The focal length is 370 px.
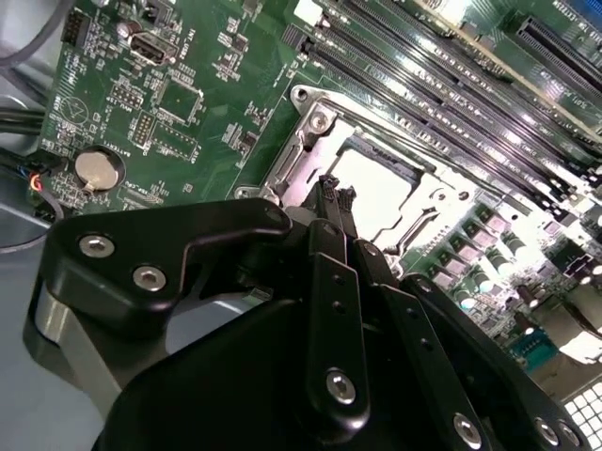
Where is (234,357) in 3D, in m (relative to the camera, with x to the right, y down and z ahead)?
(-0.012, 0.025, 0.070)

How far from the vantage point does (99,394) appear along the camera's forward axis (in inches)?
2.65

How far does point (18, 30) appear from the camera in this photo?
164 mm

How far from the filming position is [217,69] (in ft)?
0.517

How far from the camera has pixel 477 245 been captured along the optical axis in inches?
7.72

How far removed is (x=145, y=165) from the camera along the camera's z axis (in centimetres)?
17.9

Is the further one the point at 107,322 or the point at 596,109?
the point at 596,109

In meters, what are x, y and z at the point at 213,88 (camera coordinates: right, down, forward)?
(-0.037, -0.058, 0.161)

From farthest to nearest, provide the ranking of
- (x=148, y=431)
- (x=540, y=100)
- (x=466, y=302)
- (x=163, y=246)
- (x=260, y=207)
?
(x=466, y=302)
(x=540, y=100)
(x=260, y=207)
(x=163, y=246)
(x=148, y=431)

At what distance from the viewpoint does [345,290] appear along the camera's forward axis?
9.2cm

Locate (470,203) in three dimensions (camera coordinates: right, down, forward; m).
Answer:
(0.086, -0.010, 0.187)

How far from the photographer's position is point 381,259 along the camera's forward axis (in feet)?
0.410

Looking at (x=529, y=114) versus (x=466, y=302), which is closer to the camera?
(x=529, y=114)

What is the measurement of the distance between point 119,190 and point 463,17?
17.3 centimetres

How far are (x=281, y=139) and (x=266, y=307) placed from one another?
0.103 meters

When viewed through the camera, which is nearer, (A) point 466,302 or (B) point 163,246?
(B) point 163,246

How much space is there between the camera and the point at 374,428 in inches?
2.64

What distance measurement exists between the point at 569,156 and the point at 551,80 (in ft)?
0.121

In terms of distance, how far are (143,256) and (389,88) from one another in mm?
125

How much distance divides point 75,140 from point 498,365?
0.190 m

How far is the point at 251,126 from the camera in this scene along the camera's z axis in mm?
169

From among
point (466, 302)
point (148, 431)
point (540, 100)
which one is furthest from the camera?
point (466, 302)

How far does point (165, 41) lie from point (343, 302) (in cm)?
13.1
